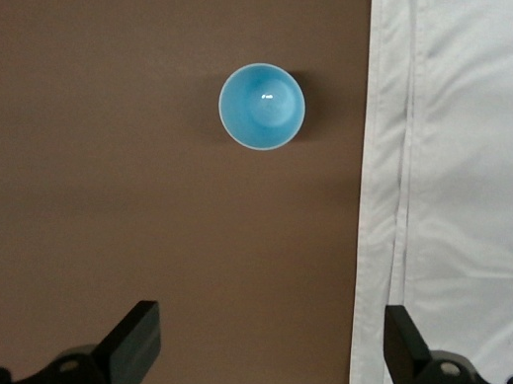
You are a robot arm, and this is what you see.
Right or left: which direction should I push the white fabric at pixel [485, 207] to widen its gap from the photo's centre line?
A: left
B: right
B
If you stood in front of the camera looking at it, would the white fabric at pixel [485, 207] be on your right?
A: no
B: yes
A
